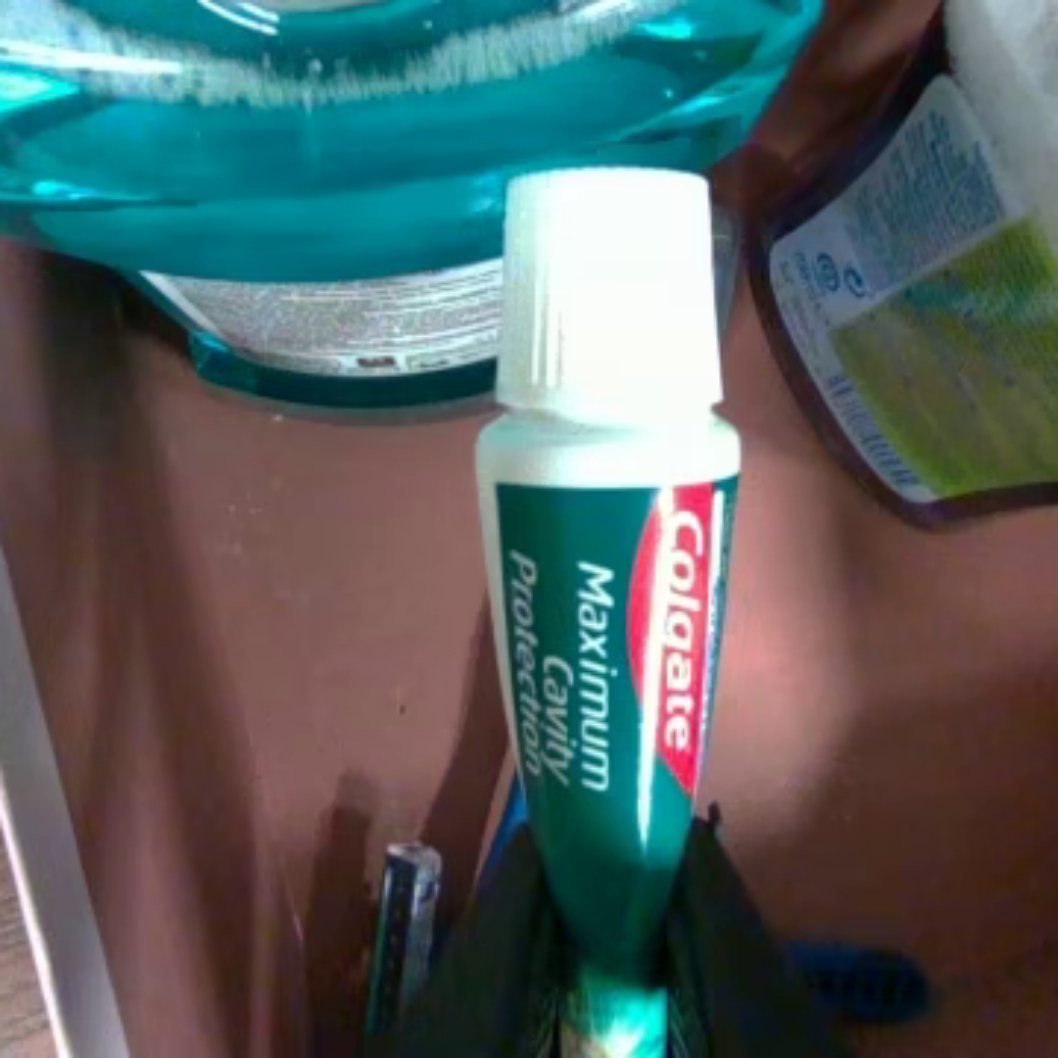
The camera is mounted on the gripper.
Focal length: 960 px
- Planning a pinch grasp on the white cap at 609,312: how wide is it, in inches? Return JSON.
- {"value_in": 0.6}
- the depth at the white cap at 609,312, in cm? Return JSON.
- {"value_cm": 6.9}
